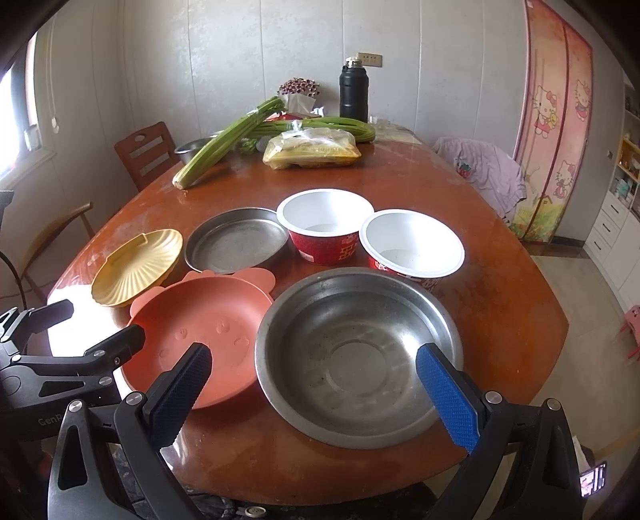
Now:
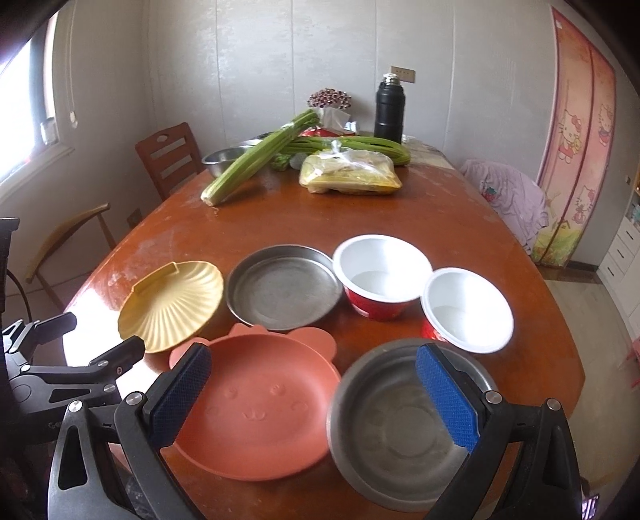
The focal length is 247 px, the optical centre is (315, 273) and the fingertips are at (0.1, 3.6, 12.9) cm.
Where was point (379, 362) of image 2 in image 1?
[313, 291]
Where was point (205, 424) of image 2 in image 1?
[156, 366]
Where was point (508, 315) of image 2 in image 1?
[459, 246]
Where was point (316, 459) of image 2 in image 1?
[246, 385]
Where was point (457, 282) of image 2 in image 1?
[404, 224]
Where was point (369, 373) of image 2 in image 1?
[303, 302]
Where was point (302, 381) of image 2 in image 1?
[245, 317]
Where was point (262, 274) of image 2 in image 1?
[220, 236]
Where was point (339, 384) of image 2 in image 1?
[267, 311]
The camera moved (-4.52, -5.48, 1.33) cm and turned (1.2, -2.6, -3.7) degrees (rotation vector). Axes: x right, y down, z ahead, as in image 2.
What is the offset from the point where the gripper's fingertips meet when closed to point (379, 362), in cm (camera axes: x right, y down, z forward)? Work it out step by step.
In image 1: (313, 291)
Lens distortion: too large to triangulate
Depth ≈ 18.7 cm
Right of the camera ≈ 5.2 cm
Down from the camera ≈ 7.2 cm
From the fingertips = (right, down, depth) - fingertips = (5.2, 7.2, 18.7) - (0.1, 3.6, 12.9) = (5.1, 3.6, 5.8) cm
Between the fingers? no
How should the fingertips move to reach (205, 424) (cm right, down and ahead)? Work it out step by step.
In image 1: (156, 366)
Lens distortion: too large to triangulate
Depth ≈ 17.3 cm
Right of the camera ≈ -9.8 cm
Down from the camera ≈ 13.4 cm
From the fingertips = (right, down, depth) - fingertips = (-9.8, 13.4, 17.3) - (0.1, 3.6, 12.9) = (-9.9, 9.8, 4.4) cm
Between the fingers? no
